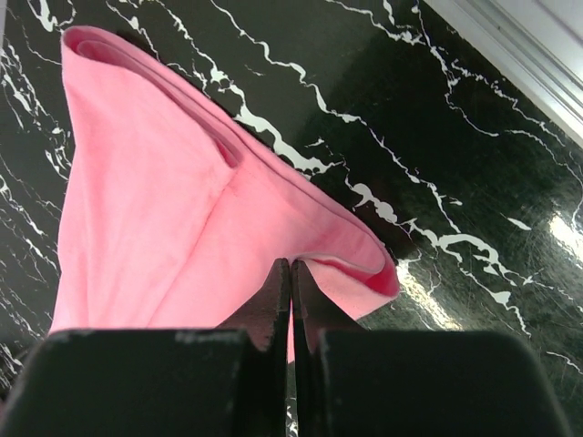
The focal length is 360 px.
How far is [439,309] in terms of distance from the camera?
19.3 cm

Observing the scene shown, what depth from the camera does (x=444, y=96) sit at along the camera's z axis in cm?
15.6

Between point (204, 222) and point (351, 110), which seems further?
point (204, 222)

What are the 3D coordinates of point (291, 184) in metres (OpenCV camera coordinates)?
(-0.002, -0.022, 0.208)

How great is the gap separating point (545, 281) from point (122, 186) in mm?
274

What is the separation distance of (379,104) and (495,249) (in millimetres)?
89

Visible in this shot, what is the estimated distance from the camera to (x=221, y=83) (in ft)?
0.68

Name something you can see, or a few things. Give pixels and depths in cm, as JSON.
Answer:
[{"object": "pink cloth", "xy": [147, 209], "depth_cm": 26.7}]

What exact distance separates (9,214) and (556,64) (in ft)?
1.64

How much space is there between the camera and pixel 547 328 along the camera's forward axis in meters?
0.17

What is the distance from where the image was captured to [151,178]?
0.829ft

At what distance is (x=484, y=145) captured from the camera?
15.6 centimetres

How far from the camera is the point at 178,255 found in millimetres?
271

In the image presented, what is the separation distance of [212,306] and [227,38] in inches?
7.46

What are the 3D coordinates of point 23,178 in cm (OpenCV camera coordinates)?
(-27.4, -4.4, 35.5)

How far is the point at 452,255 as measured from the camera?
180mm

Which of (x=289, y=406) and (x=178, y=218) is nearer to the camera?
(x=289, y=406)

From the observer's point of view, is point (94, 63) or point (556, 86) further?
point (94, 63)
